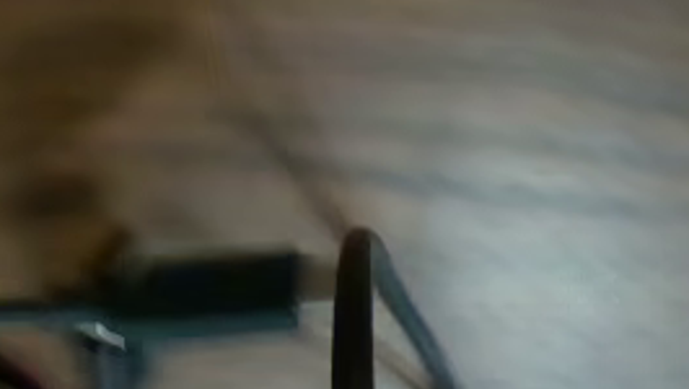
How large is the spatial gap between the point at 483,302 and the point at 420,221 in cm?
2.4

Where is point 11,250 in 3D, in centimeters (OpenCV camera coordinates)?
(-5.0, 0.8, 12.7)

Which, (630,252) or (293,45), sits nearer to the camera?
(293,45)

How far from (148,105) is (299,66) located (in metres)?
0.02

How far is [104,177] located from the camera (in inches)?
4.96

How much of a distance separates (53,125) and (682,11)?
10.4 cm

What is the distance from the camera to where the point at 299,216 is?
5.48 inches

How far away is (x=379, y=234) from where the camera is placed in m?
0.15

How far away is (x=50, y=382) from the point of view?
0.14 meters

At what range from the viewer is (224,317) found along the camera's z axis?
0.471 feet

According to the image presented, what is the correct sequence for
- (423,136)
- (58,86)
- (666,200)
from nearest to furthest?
(58,86) → (423,136) → (666,200)

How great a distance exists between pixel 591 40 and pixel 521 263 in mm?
43

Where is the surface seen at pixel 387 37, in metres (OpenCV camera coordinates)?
(0.007, -0.024, 0.129)

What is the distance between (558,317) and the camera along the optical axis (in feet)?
0.55

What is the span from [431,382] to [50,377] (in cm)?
7.1

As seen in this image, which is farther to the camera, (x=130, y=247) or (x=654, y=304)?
(x=654, y=304)

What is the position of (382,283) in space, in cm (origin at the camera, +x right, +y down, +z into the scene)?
(0.7, 1.6, 15.1)

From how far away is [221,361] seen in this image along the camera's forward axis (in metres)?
0.15

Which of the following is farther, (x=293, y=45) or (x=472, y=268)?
(x=472, y=268)

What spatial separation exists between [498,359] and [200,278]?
65 millimetres

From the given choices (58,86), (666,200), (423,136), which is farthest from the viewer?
(666,200)

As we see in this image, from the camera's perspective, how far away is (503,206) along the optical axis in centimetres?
15.1

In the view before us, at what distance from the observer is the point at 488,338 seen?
0.541 feet
